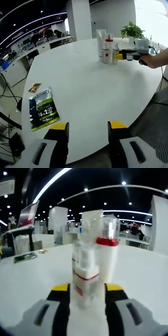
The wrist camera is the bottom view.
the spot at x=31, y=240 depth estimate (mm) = 629
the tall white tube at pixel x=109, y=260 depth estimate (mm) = 116
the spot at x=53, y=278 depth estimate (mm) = 203
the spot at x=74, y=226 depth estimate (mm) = 5328
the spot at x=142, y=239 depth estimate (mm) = 2289
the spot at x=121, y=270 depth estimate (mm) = 255
